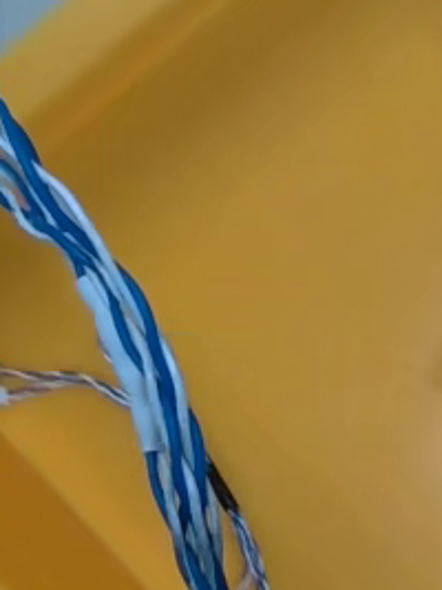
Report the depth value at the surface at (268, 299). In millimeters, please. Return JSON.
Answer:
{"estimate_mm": 296}
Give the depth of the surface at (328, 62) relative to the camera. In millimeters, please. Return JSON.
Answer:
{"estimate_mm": 285}
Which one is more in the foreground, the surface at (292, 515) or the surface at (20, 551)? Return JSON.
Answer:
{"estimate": "surface at (20, 551)"}
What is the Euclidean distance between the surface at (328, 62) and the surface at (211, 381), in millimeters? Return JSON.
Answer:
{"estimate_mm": 112}
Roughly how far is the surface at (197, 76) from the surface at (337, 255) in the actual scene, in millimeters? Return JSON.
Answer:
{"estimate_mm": 74}
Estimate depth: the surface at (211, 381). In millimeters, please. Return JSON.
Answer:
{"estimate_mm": 299}
